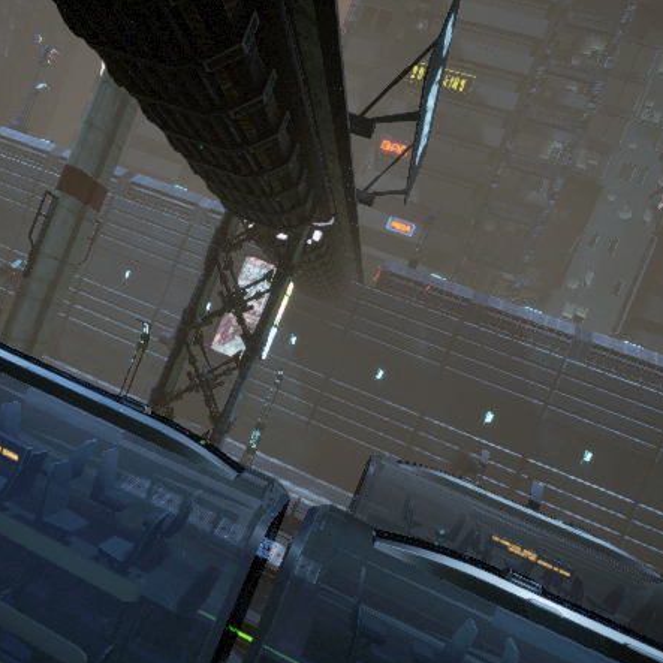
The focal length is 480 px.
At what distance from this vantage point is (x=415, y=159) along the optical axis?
14799 mm

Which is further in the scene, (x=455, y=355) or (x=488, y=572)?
(x=455, y=355)

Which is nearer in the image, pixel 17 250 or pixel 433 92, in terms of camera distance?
pixel 433 92

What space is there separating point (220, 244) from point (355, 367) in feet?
48.3

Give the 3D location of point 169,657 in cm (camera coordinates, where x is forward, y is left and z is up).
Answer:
(728, 263, -530)

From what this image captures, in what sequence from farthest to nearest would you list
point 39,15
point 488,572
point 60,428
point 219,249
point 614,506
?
point 39,15
point 614,506
point 60,428
point 219,249
point 488,572

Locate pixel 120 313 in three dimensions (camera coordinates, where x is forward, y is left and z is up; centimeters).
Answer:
(3078, 1414, 117)

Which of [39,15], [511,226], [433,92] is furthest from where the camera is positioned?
[39,15]

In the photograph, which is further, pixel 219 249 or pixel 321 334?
pixel 321 334

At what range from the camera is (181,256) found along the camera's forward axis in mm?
30813

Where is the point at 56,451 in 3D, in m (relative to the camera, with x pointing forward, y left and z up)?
(16.52, 10.18, -4.42)

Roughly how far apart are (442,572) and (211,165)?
978 cm

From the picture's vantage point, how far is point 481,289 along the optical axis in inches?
1634

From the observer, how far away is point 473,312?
96.2ft

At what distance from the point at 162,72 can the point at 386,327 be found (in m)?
22.8

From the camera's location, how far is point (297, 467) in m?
29.2

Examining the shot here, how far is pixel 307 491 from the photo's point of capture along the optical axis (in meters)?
25.0

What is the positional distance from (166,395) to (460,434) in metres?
18.1

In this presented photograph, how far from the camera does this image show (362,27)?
4337 centimetres

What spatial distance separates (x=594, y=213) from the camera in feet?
136

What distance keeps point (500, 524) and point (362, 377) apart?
16304mm

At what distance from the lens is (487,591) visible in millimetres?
5691

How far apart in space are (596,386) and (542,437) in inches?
159
